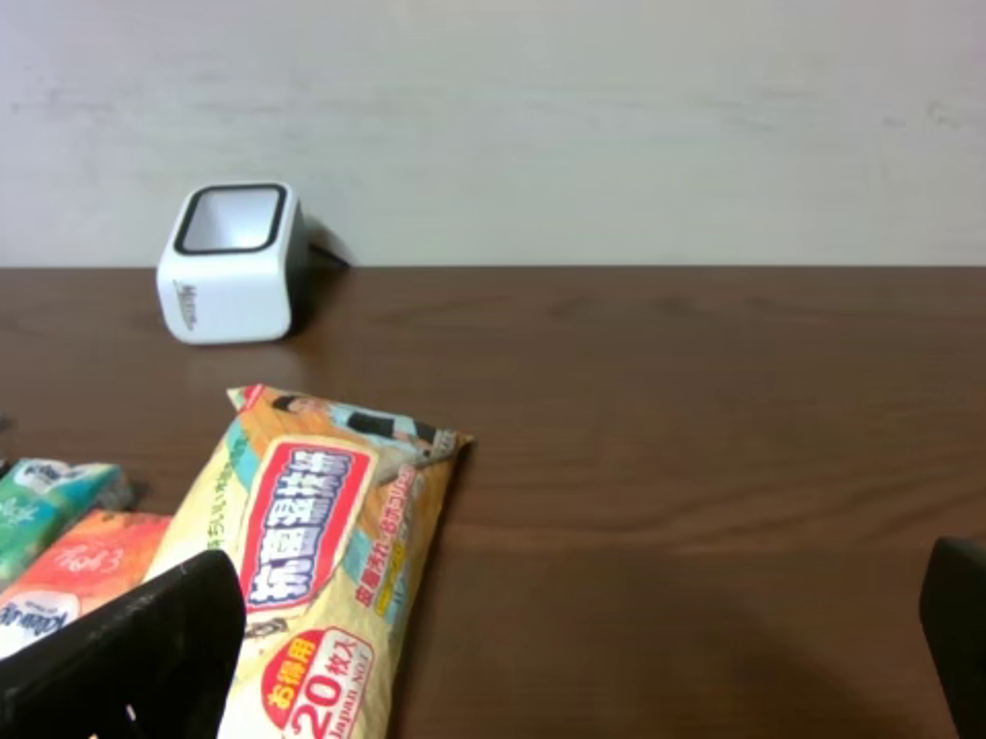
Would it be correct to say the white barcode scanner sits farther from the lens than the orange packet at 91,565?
Yes.

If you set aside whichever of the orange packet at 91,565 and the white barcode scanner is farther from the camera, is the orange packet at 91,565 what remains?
Yes.

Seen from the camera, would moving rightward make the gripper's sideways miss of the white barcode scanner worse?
Yes.

